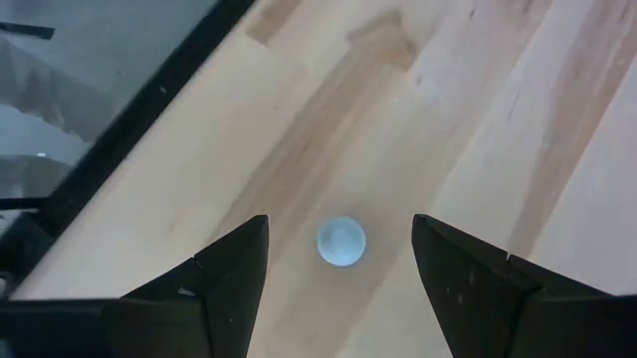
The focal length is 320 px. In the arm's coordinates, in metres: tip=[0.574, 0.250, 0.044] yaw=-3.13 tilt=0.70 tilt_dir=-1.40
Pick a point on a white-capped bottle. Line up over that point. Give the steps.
White-capped bottle: at (341, 242)
Where the gripper would land: (347, 233)
Error right in the picture ≈ -0.002 m
Error up in the picture ≈ -0.002 m
Picture right, in the arm's axes = (cos(yaw), sin(yaw)) = (cos(-3.13), sin(-3.13)) = (-1.000, -0.012)
Picture up, in the arm's axes = (-sin(yaw), cos(yaw)) = (0.012, -1.000)
Move = error right * picture right + error up * picture up = -0.002 * (-1.000, -0.012) + (-0.002) * (0.012, -1.000) = (0.002, 0.002) m
Target = tip + move = (0.574, 0.250) + (0.002, 0.002) = (0.576, 0.252) m
Length of the move = sqrt(0.002^2 + 0.002^2) = 0.003 m
Lined up before moving (within 0.02 m)? 0.003 < 0.02, so yes
